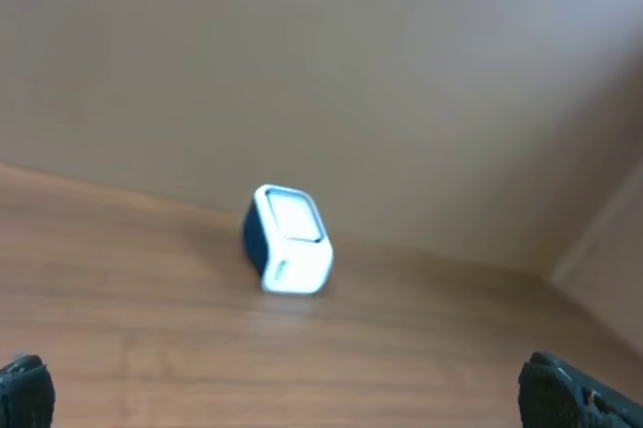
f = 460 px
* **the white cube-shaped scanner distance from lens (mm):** 534
